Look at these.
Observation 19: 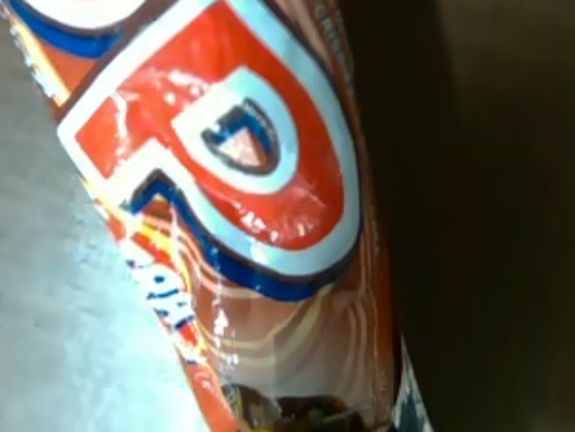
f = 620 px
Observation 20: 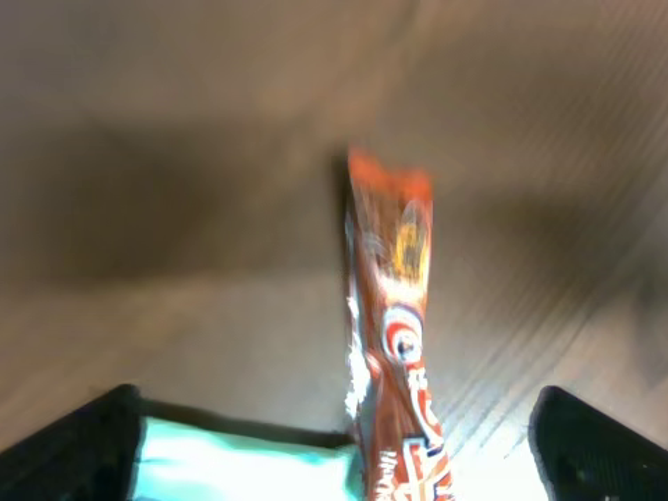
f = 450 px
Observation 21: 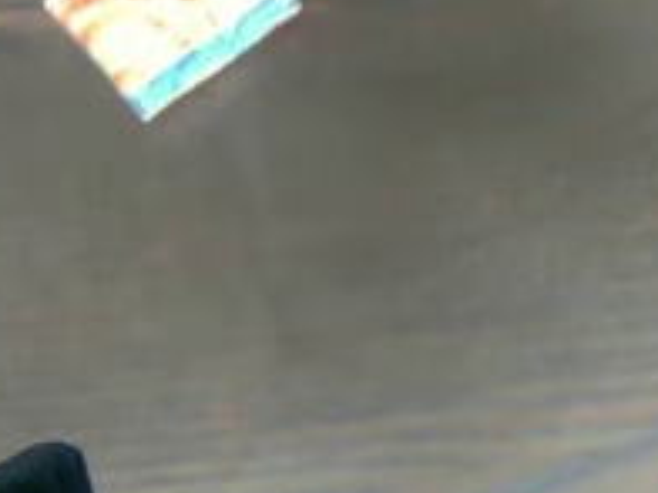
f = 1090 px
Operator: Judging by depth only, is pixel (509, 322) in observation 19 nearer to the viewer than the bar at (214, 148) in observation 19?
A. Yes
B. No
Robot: B
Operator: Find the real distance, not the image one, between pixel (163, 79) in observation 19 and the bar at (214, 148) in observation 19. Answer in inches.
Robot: 0.4 in
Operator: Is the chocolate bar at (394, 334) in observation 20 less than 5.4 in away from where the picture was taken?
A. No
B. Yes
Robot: A
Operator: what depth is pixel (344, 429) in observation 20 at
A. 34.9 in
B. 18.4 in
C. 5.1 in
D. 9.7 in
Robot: D
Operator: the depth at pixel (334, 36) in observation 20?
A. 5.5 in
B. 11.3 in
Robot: B
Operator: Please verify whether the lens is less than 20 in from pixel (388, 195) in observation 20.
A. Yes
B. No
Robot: A
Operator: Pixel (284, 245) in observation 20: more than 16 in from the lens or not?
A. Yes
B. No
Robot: B
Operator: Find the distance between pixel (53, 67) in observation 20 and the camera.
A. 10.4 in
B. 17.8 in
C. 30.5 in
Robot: A
